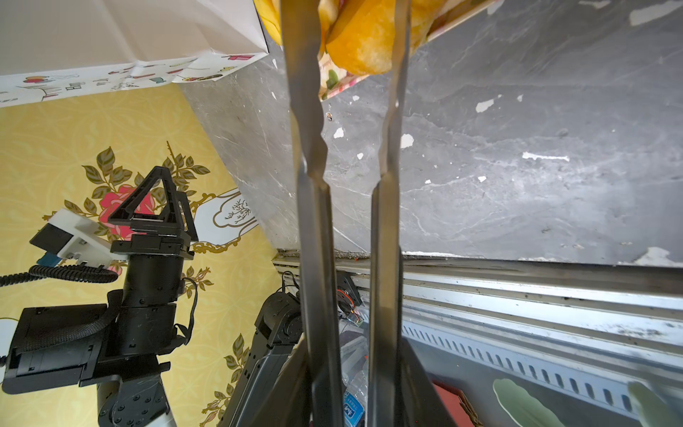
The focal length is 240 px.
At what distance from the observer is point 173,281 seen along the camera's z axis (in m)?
0.312

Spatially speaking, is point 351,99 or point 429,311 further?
point 429,311

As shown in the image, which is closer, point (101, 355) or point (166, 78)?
point (101, 355)

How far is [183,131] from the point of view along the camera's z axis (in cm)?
67.3

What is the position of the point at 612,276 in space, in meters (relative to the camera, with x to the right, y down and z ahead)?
(0.189, 0.042, 0.172)

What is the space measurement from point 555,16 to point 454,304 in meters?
0.259

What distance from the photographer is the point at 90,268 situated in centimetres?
29.0

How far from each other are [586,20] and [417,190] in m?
0.155

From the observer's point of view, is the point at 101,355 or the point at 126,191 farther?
the point at 126,191

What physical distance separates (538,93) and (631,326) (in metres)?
0.175

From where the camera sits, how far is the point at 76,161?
53.0 centimetres

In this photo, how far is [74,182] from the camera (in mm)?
523

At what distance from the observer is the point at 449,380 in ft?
1.252

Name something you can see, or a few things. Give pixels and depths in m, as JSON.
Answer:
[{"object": "long loaf", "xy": [363, 41], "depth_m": 0.149}]

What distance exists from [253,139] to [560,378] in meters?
0.524

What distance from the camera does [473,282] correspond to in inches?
10.11

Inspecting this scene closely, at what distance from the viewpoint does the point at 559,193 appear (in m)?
0.170

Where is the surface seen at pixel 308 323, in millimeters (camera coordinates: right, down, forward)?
(-13, 32, 75)
